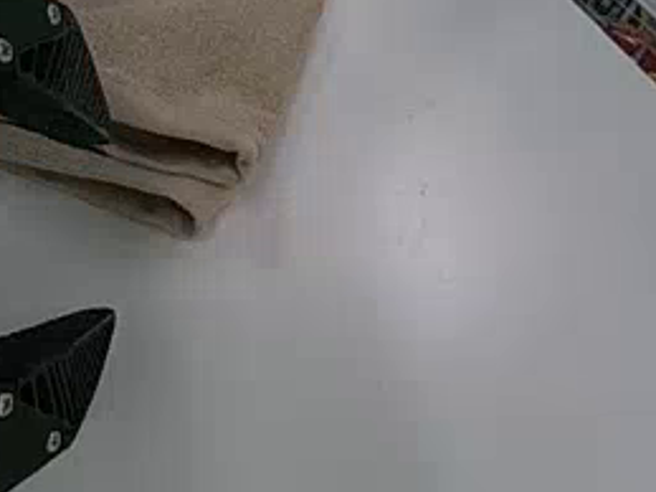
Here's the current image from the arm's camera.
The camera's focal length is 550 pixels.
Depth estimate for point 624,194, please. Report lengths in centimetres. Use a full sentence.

In camera coordinates, point 624,194 has a depth of 37.9 centimeters.

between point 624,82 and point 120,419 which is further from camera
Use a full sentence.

Between point 624,82 and point 120,419, the object deeper in the scene is point 624,82.

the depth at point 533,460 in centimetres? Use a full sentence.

From the lens, point 533,460 is about 22.7 centimeters away.

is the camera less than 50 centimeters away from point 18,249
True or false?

True

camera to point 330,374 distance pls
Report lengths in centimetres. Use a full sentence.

Measured from the camera, point 330,374 is 22.1 centimeters away.

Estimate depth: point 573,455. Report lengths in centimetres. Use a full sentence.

The camera's distance to point 573,455 comes out to 23.4 centimeters.

